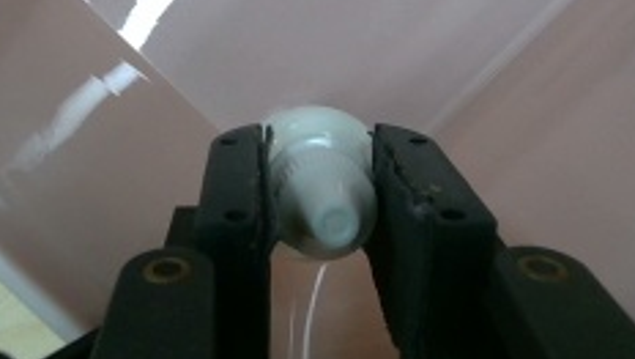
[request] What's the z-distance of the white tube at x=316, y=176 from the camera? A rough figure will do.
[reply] 10 centimeters
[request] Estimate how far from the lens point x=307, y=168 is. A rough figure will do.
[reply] 10 centimeters
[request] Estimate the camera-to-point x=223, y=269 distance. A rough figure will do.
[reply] 8 centimeters
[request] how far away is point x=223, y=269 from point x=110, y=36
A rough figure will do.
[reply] 13 centimeters
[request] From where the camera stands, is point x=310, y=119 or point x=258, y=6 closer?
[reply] Point x=310, y=119
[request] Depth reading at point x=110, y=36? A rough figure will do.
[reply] 18 centimeters
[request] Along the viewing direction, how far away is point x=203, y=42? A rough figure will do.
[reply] 19 centimeters
